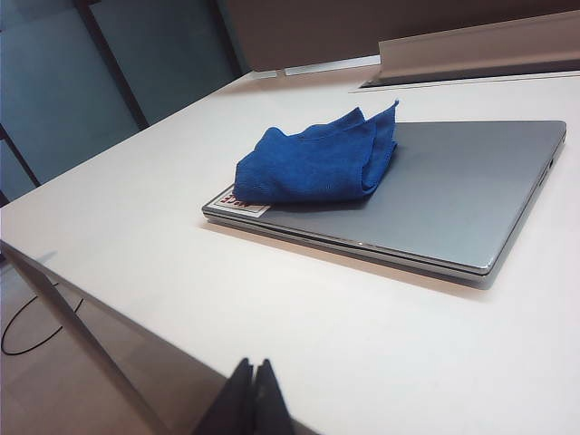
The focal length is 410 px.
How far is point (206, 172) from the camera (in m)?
0.634
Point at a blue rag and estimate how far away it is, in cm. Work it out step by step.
Location: (317, 163)
Edges: (234, 176), (395, 147)
Size in the image = sqrt((395 - 234)^2 + (176 - 147)^2) = 164 px
Real size: about 17.4 cm
Depth = focal length * real size / size in the image = 410 * 17.4 / 164 = 43.5 cm
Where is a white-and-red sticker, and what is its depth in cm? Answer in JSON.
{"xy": [240, 205], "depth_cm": 45.9}
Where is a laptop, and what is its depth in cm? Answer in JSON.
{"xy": [452, 190], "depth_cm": 36.3}
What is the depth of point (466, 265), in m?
0.282
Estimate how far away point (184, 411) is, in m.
1.113
